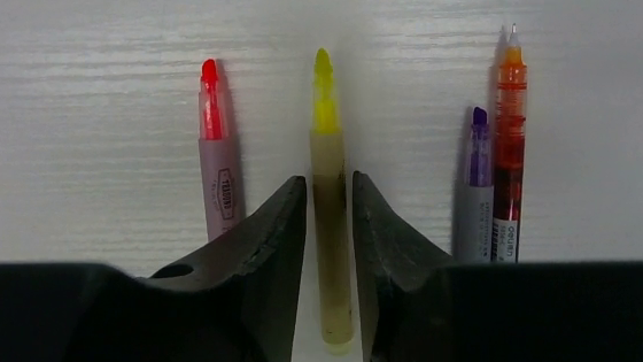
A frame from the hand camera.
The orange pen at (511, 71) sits 71 mm from the gripper's fingertips.
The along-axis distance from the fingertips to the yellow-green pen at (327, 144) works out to 10 mm.
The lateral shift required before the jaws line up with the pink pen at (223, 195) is 35 mm to the left.
